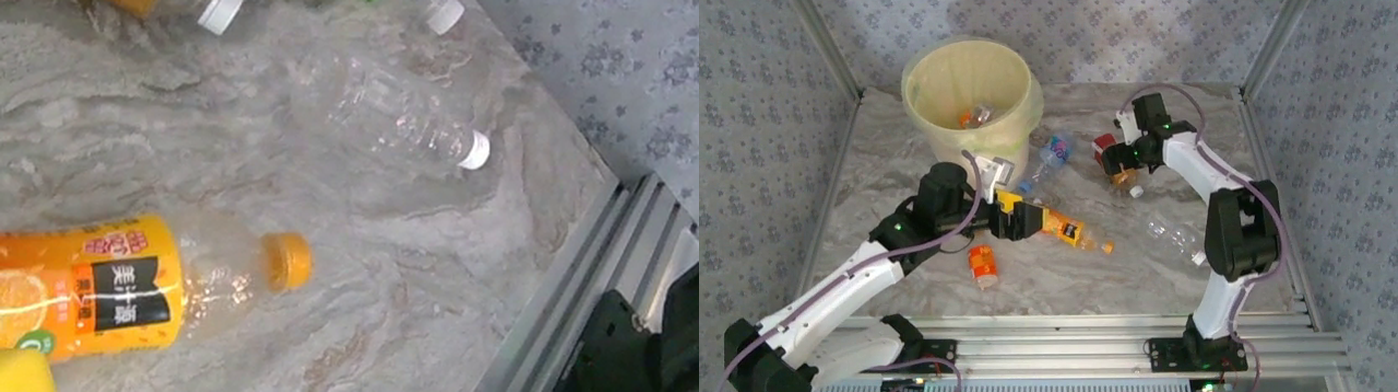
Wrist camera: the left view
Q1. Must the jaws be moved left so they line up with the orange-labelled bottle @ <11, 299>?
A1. Yes.

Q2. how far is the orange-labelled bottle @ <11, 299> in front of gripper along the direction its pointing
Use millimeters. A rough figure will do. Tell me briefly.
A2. Still 125 mm.

